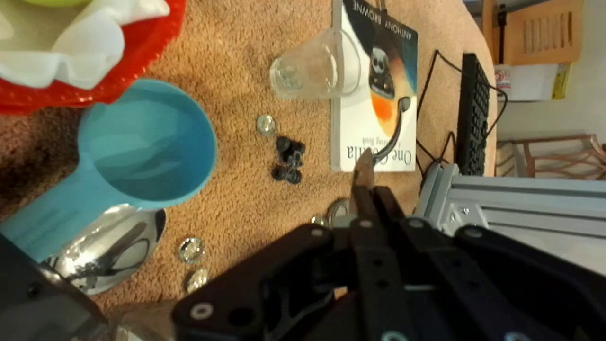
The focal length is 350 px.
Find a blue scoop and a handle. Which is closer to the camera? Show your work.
Blue scoop: pixel (146, 135), depth: about 20.8 cm
Handle: pixel (49, 221), depth: about 15.1 cm
Compare the depths: 15.1 < 20.8
Answer: handle
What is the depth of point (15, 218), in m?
0.14
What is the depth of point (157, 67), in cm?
22.0
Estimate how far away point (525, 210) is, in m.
0.42
